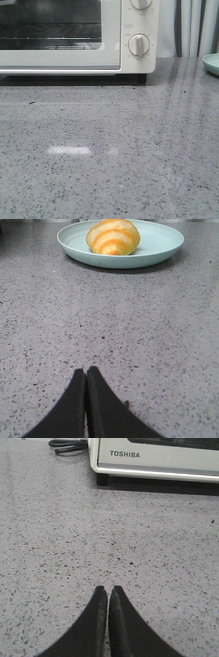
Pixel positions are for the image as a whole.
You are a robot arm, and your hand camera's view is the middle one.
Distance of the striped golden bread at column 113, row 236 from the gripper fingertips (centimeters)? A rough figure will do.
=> 26
